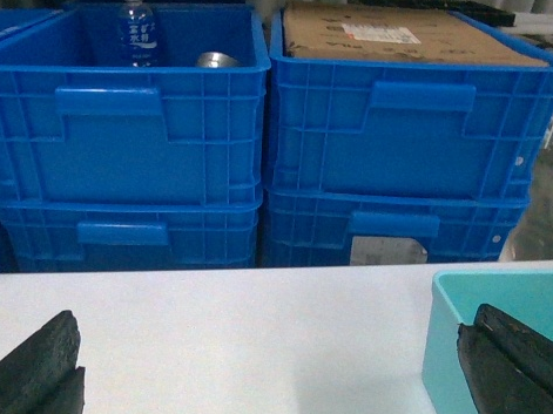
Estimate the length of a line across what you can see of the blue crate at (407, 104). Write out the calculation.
Actual size ≈ 30.6 cm
Opposite edges: (271, 98), (552, 111)
Size in pixels = √((552 - 271)² + (111 - 98)²) = 281 px
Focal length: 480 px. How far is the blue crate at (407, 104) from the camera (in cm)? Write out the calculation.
Distance = focal length · actual size / size in pixels = 480 · 30.6 / 281 = 52.3 cm
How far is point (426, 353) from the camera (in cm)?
38.3
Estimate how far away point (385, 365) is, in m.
0.415
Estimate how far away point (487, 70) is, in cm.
48.4
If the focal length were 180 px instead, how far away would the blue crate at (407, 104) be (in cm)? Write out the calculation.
Distance = focal length · actual size / size in pixels = 180 · 30.6 / 281 = 19.6 cm
